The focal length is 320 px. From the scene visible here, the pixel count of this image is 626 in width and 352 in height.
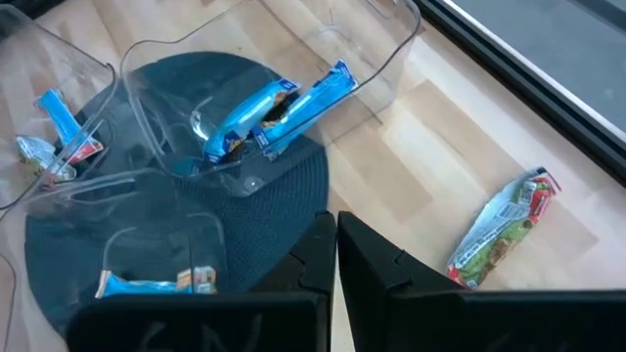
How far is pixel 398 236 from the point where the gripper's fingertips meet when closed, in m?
0.22

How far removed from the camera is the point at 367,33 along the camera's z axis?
1.296 ft

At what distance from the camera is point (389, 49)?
38.2 cm

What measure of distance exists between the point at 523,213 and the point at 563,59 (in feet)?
4.33

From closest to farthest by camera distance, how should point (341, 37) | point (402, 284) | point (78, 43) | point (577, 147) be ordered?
point (402, 284)
point (577, 147)
point (341, 37)
point (78, 43)

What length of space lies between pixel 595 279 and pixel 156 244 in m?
0.42

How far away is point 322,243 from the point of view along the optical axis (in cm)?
7.9

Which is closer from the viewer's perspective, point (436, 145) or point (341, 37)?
point (436, 145)

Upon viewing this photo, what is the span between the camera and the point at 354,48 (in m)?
0.39

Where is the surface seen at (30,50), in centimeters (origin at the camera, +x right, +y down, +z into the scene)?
(-44.7, -19.9, 50.4)

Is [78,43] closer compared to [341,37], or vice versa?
[341,37]

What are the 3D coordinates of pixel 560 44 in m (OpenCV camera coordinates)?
(0.987, -0.512, 1.238)

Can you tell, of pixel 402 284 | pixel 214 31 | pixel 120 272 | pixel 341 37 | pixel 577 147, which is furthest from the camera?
pixel 214 31

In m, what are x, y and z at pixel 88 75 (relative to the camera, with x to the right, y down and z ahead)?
(-0.324, -0.144, 0.460)

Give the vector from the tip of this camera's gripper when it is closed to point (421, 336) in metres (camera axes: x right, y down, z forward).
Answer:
(0.006, 0.006, -0.061)

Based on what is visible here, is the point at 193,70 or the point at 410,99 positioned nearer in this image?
the point at 410,99

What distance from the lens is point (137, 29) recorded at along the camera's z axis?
47.7cm

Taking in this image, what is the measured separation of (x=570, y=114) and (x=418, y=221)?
0.18 metres

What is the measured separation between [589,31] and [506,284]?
148.2 cm

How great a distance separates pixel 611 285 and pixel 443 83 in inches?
9.31

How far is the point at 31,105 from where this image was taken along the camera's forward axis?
46.2cm

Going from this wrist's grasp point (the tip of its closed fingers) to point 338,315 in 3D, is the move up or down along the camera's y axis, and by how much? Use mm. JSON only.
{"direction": "down", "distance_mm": 113}

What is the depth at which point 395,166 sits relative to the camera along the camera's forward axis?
0.33m

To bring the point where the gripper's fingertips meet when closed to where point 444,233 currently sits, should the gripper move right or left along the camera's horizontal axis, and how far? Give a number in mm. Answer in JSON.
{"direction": "right", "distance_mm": 117}

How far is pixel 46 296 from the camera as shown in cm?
35.4

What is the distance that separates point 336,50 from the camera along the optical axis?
1.299 feet
